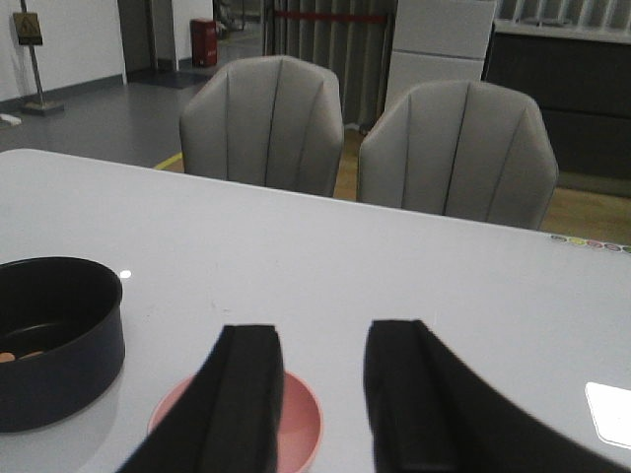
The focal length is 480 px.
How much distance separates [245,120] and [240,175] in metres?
0.167

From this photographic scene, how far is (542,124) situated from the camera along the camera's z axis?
1193mm

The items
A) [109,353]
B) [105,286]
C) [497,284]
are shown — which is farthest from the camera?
[497,284]

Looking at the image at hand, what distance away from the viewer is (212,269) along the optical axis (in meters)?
0.690

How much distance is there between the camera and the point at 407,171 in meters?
1.315

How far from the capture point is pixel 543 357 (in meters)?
0.566

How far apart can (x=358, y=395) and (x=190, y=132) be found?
1.071 metres

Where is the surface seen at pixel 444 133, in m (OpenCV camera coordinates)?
(0.349, -0.244, 1.292)

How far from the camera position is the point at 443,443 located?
75mm

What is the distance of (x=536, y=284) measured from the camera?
2.314 feet

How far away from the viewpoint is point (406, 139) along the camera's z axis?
4.235 ft

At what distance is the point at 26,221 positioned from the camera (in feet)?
2.586

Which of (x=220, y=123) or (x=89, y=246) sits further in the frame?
(x=220, y=123)

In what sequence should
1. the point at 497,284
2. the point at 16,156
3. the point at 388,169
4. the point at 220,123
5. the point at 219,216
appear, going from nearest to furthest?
the point at 497,284, the point at 219,216, the point at 16,156, the point at 388,169, the point at 220,123

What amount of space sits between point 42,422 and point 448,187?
1114 mm

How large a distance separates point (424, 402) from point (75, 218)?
2.735 ft

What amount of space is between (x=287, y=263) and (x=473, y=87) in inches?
33.21

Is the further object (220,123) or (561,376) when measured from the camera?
(220,123)

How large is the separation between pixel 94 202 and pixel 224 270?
1.089 feet

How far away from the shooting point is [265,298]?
0.637m

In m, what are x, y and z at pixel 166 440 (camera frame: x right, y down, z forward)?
(-0.023, 0.033, 0.076)

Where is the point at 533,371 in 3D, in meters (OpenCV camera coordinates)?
(0.246, 0.162, 0.545)

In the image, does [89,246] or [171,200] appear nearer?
[89,246]
